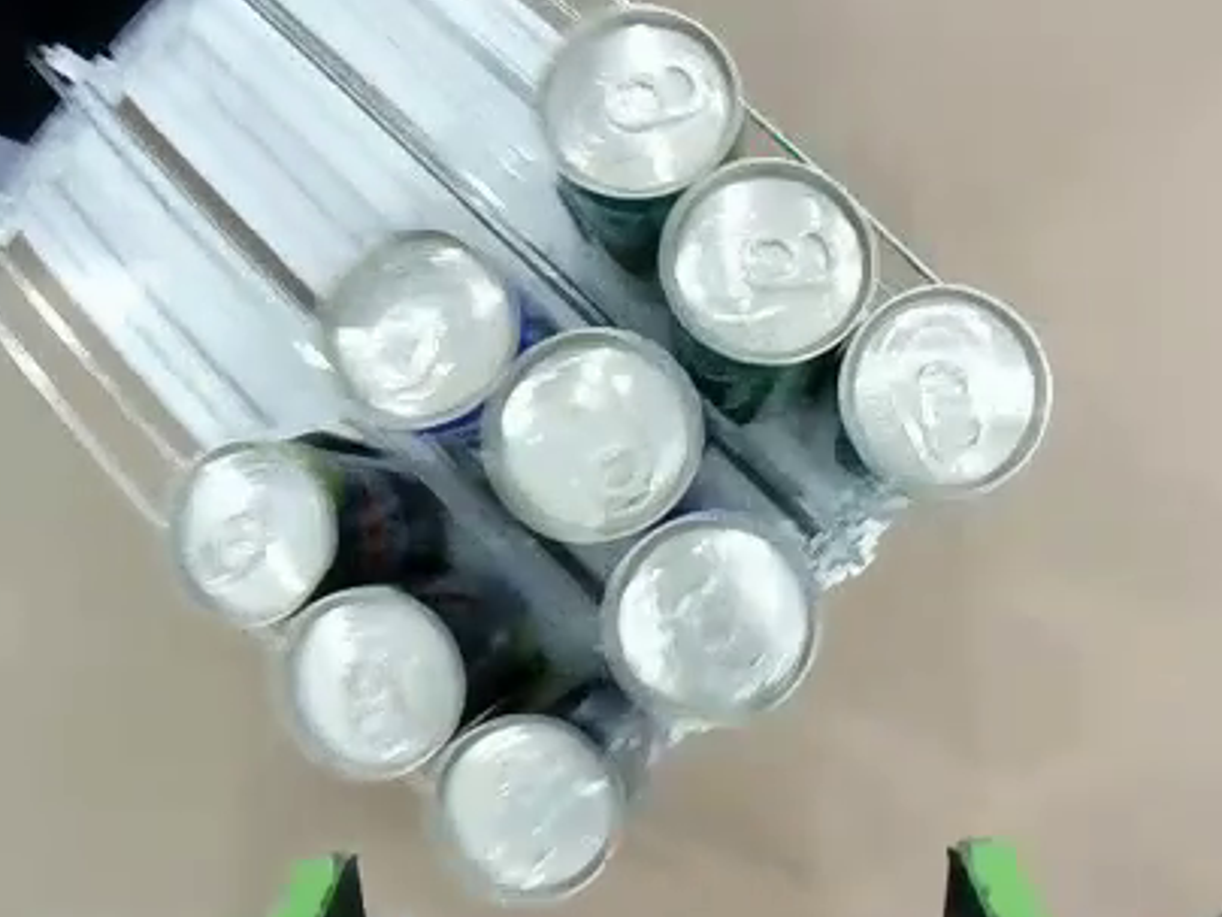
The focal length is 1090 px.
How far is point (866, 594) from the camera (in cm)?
39.8
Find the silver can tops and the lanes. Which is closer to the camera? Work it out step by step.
Silver can tops: pixel (597, 434), depth ≈ 26.1 cm
Lanes: pixel (288, 40), depth ≈ 40.2 cm
Depths: 26.1 < 40.2
Closer to the camera: silver can tops
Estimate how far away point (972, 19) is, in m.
0.39
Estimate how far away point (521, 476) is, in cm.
26.2
